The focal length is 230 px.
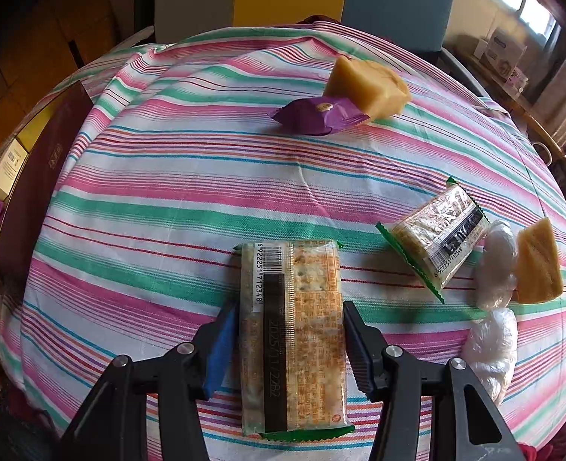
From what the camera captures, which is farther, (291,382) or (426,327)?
(426,327)

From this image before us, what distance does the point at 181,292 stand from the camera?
0.12 metres

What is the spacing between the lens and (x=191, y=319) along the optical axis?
0.11 m

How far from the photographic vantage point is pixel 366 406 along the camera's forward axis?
0.09 metres

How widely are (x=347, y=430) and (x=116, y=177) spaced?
9.26 inches

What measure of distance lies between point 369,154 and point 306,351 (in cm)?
15.5

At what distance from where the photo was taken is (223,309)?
0.10 m

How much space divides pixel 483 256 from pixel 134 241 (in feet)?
0.80

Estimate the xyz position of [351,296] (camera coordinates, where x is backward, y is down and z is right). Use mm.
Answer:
(-123, 37, 39)

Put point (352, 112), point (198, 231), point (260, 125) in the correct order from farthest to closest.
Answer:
point (260, 125) → point (352, 112) → point (198, 231)

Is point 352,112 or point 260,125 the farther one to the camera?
point 260,125

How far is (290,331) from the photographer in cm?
10.0

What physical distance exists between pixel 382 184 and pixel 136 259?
18.1cm

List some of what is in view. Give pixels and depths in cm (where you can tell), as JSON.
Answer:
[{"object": "yellow block", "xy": [538, 264]}, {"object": "purple snack wrapper", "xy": [319, 115], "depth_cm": 14.6}, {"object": "flat cracker packet", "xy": [293, 335], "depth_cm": 9.9}, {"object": "striped cloth", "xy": [184, 192], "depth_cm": 14.9}]

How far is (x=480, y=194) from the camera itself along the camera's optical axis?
16.8 centimetres

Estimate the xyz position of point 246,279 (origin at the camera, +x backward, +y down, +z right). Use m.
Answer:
(-0.113, 0.024, -0.019)

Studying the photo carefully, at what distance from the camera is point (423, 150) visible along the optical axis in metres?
0.18

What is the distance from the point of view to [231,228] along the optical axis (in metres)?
0.14
